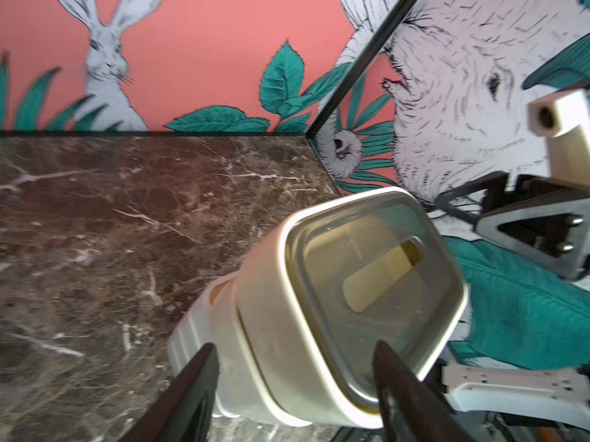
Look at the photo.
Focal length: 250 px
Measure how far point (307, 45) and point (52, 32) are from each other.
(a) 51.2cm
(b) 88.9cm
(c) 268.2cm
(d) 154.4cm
a
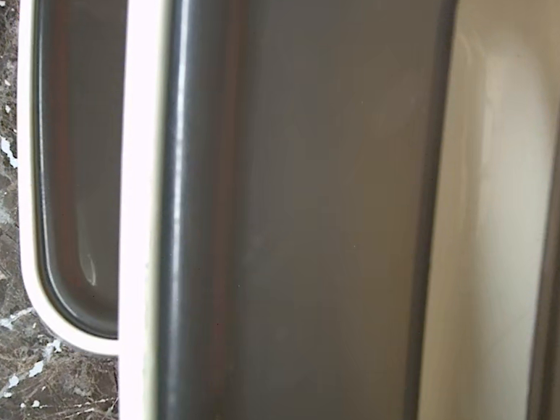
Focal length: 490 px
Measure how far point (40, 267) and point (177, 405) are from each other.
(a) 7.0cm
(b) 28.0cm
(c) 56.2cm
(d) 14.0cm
d
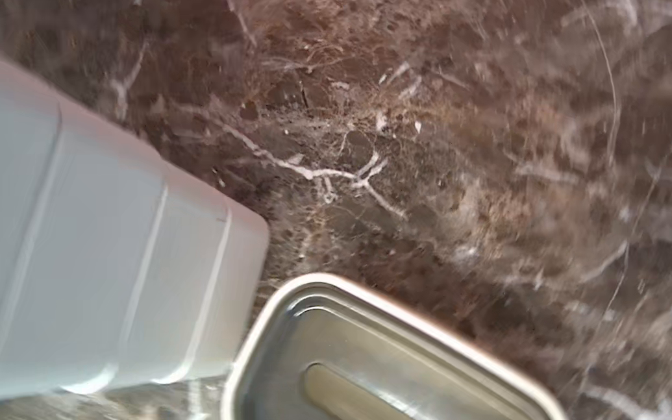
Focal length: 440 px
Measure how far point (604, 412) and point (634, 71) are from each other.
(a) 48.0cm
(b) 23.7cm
b
